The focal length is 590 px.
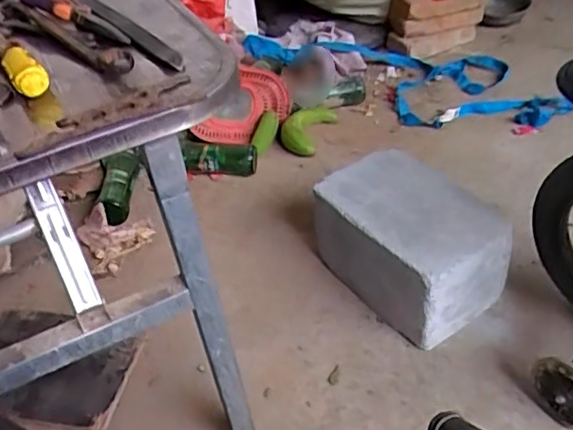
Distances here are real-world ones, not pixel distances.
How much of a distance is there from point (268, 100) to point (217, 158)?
0.616ft

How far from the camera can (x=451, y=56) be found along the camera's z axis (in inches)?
58.29

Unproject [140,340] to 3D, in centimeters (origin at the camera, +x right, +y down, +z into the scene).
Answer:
(-26.3, 22.6, 106.5)

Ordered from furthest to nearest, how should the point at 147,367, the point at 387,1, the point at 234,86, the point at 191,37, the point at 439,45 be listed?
the point at 439,45
the point at 387,1
the point at 147,367
the point at 191,37
the point at 234,86

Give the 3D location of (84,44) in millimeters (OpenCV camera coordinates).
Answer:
(-210, -178, 615)

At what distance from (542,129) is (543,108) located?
0.051 m

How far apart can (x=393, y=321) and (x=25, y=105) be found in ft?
2.308

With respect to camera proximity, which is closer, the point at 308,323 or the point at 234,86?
the point at 234,86

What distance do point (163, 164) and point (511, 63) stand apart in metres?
1.038

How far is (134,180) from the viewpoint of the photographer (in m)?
1.376

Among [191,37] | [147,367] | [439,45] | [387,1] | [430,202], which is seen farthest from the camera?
[439,45]

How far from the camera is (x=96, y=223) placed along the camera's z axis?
1.235 metres

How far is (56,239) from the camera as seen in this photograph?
0.628 metres

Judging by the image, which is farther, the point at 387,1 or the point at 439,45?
the point at 439,45

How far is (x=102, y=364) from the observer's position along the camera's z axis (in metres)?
1.032

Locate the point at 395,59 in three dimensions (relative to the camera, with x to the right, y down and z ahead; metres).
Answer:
(0.258, -0.369, 1.403)

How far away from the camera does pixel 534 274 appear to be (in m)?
1.093

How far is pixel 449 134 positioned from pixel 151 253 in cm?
72.2

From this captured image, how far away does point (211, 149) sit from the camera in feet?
4.454

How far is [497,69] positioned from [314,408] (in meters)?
0.895

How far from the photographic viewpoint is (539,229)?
98.7cm

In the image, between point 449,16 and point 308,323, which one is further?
point 449,16

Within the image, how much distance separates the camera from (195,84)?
58.4cm
